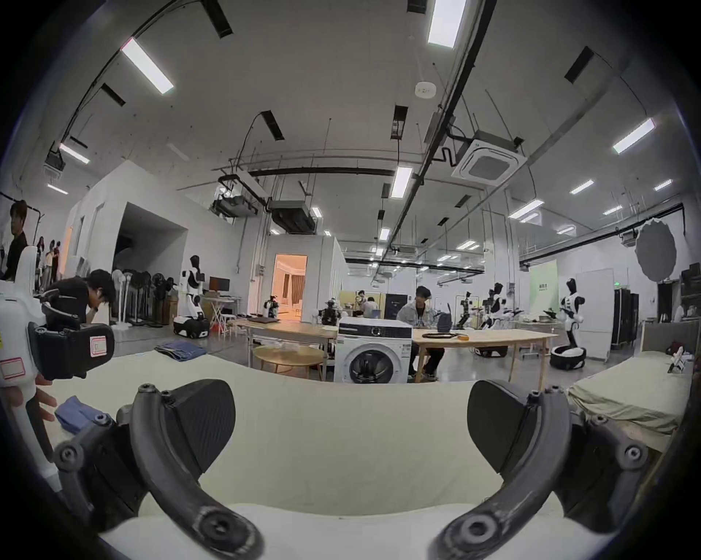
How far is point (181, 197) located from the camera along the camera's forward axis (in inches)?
142.76

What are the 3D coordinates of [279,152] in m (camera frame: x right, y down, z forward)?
(-2.174, -3.887, 5.337)

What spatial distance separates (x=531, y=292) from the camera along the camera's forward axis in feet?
12.72

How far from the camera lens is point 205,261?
185.77 inches

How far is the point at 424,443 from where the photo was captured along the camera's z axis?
0.51m

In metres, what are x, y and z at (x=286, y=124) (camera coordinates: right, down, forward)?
(-1.653, -4.053, 4.250)

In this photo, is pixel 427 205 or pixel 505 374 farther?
pixel 427 205

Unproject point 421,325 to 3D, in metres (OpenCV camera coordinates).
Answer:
(0.996, 0.626, 2.741)

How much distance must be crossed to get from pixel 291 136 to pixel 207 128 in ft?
8.41

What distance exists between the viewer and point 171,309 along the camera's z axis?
3.58 meters

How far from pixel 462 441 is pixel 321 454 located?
0.46 meters

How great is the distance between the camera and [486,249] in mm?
6150

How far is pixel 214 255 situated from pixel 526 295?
9.77 meters

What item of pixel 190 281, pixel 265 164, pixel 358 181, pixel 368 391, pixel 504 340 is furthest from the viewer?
pixel 358 181

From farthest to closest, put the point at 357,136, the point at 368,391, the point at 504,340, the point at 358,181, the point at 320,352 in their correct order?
the point at 358,181
the point at 357,136
the point at 320,352
the point at 504,340
the point at 368,391

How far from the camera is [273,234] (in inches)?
265.45

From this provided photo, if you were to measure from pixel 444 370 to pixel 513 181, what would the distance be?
6681 mm

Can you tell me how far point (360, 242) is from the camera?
9.93m

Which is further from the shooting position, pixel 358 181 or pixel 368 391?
pixel 358 181

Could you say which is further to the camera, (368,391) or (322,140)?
(322,140)

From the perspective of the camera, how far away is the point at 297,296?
680.4cm

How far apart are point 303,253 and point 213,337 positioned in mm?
4007

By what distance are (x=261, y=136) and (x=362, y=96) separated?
3.04 m
